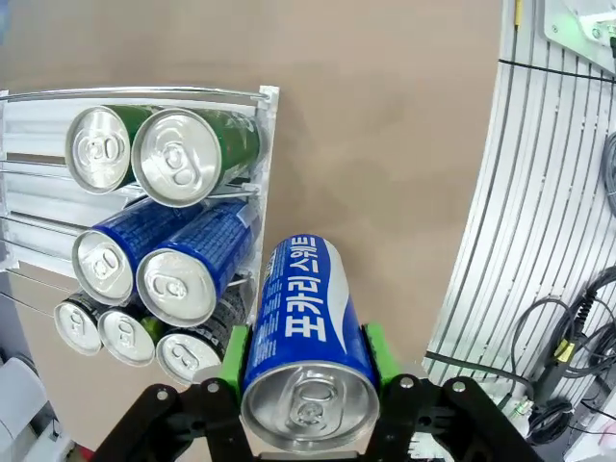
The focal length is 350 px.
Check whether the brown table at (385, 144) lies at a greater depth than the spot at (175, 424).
yes
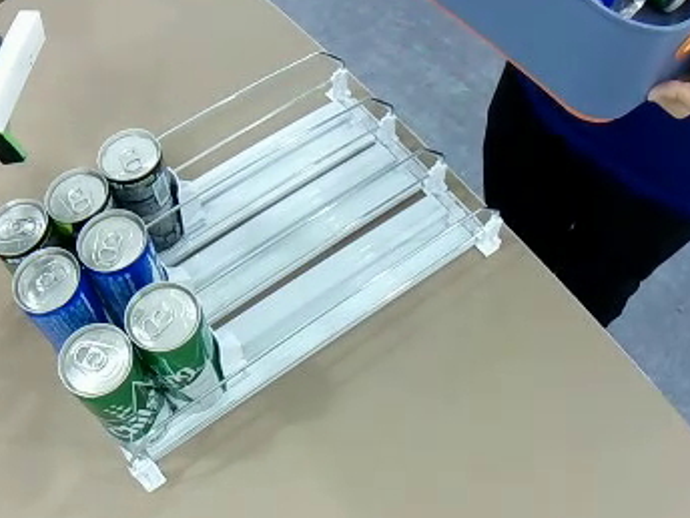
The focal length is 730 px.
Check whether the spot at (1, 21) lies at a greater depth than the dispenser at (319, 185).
yes
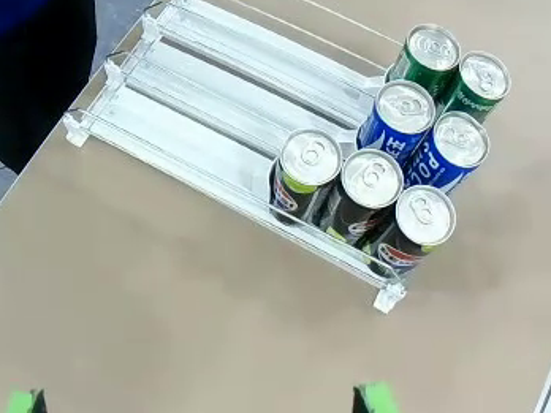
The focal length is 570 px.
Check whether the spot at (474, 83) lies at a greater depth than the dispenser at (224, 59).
no
